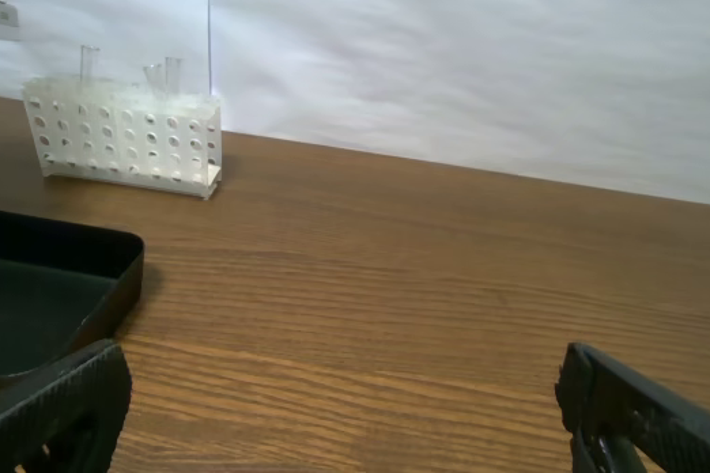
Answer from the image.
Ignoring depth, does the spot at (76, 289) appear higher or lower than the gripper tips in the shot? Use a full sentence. The spot at (76, 289) is higher in the shot.
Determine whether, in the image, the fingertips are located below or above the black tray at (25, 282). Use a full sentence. In the image, the fingertips are below the black tray at (25, 282).
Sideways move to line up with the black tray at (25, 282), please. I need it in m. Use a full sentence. The lateral offset of the black tray at (25, 282) from the gripper fingertips is 0.243m to the left.
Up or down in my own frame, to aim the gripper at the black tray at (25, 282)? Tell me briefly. The gripper should go down.
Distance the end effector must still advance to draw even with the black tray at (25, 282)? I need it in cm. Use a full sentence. The gripper's remaining advance to be level with the black tray at (25, 282) is 19.9cm.
